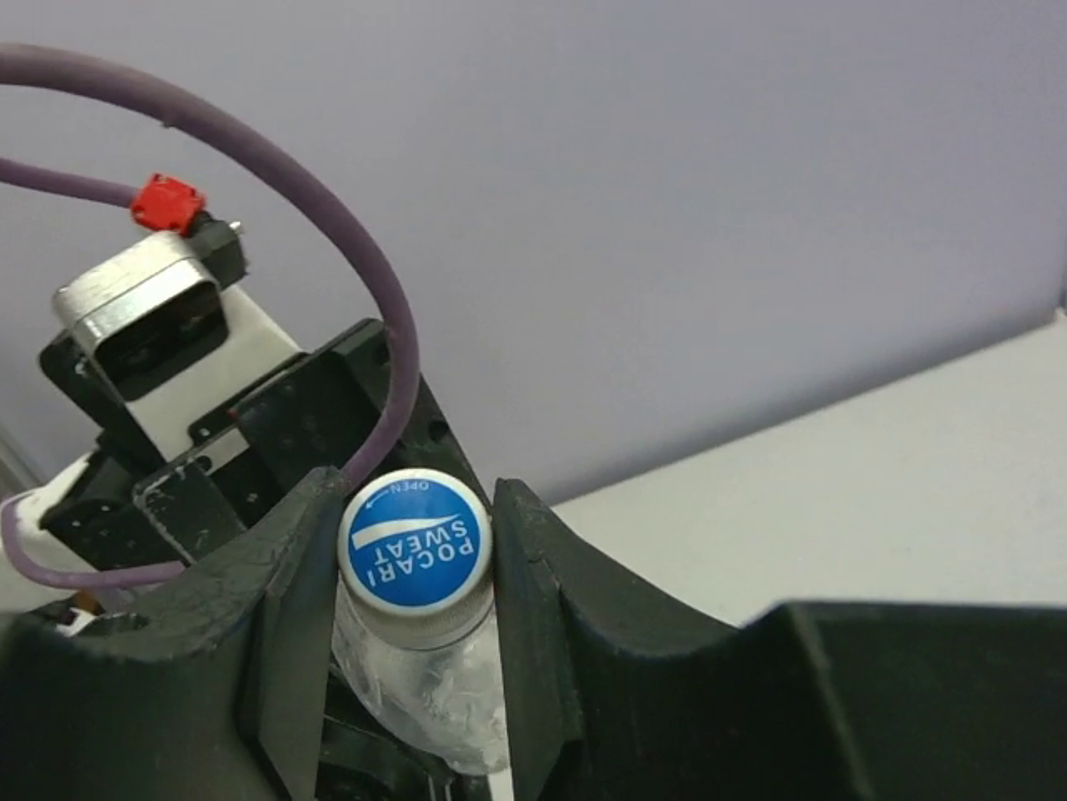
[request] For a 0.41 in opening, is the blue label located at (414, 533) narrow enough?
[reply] no
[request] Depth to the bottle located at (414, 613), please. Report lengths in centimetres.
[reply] Depth: 12.6 cm.
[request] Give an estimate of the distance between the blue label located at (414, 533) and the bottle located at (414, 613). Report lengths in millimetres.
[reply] Approximately 14 mm.
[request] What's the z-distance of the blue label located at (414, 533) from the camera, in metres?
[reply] Roughly 0.129 m.
